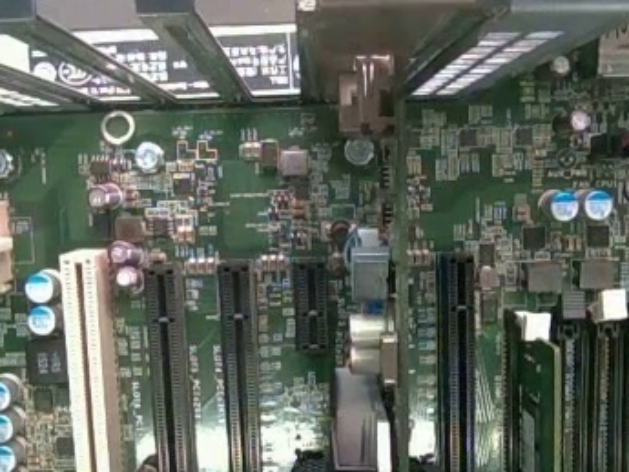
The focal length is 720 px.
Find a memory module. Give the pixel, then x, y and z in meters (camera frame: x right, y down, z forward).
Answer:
(536, 432), at (0.060, 0.053, 0.190)

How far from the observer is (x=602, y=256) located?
0.670ft

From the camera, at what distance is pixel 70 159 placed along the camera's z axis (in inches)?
7.94

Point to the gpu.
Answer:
(369,359)

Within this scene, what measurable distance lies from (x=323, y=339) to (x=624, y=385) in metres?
0.089

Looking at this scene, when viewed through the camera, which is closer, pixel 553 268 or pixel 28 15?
pixel 28 15

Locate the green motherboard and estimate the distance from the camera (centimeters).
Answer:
[243, 175], 20.3 centimeters

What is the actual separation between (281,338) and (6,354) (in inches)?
3.09

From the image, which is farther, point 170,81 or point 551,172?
point 551,172

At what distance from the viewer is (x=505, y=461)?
20.6 centimetres

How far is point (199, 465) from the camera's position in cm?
20.8

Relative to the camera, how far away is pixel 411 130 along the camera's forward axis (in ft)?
0.663

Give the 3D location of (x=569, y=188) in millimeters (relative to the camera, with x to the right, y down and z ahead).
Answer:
(73, -13, 203)

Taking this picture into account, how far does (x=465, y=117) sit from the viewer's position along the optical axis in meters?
0.202

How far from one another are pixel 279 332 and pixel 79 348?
55 millimetres

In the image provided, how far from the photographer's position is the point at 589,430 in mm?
207

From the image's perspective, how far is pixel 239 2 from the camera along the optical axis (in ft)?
0.313

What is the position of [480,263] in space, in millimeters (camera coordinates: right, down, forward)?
(47, 8, 204)

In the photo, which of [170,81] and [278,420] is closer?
[170,81]

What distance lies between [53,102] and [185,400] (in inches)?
3.50
